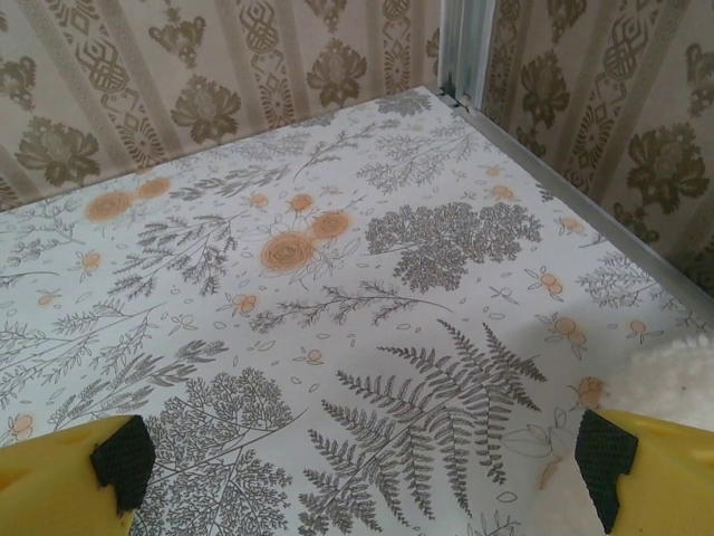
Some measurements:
What depth does the camera see the spot at pixel (395,88) at? Report lengths in centimetres. Just the number.
=> 50.6
Compute the depth of the spot at pixel (576,393) in camera coordinates. Report lengths in centimetres. Just the number.
=> 24.1
Length of the straight line joining the spot at pixel (688,183) and the spot at pixel (550,230)? Report lengths in centimetres. Just the number.
=> 10.2
Find the depth of the spot at pixel (688,183). Report lengths in centimetres. Just the number.
=> 31.1
I'm trying to tell which is farther from the camera, the spot at pixel (158,345) or the spot at pixel (164,466).
=> spot at pixel (158,345)
Need depth of the spot at pixel (550,230) from the camera. Report lengths in centimetres. Just the number.
=> 32.4
Report the point-to-point distance between the spot at pixel (648,258) and the spot at pixel (395,88). Report lengths in centimetres. Just the number.
=> 32.2
Less than 50 cm from the camera: is that where the spot at pixel (648,258) is? (Y/N)
=> Y
